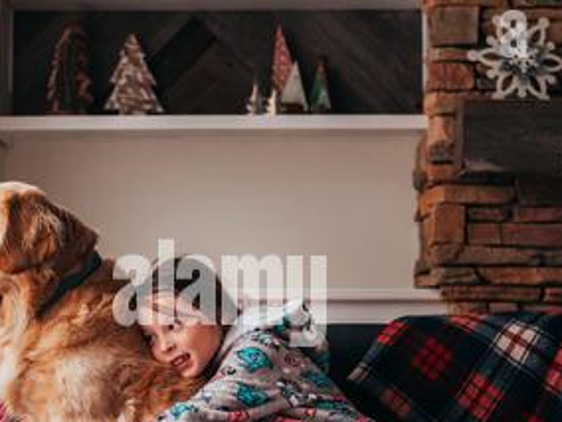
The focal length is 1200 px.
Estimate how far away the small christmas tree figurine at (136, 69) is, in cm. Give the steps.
Edge pixels: (130, 34), (153, 114)
True size ~ 25.4 cm
Size in the image = sqrt((153 - 130)**2 + (114 - 34)**2) = 83 px
Depth = focal length * true size / size in the image = 1200 * 25.4 / 83 = 367.2 cm
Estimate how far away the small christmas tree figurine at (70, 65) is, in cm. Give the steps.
Edge pixels: (73, 17), (80, 114)
True size ~ 29.5 cm
Size in the image = sqrt((80 - 73)**2 + (114 - 17)**2) = 97 px
Depth = focal length * true size / size in the image = 1200 * 29.5 / 97 = 364.9 cm
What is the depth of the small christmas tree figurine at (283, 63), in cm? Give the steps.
Edge pixels: (283, 32), (278, 91)
True size ~ 18.0 cm
Size in the image = sqrt((283 - 278)**2 + (91 - 32)**2) = 59 px
Depth = focal length * true size / size in the image = 1200 * 18.0 / 59 = 366.1 cm
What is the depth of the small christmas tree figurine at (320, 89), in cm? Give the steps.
Edge pixels: (321, 59), (320, 113)
True size ~ 16.3 cm
Size in the image = sqrt((321 - 320)**2 + (113 - 59)**2) = 54 px
Depth = focal length * true size / size in the image = 1200 * 16.3 / 54 = 362.2 cm
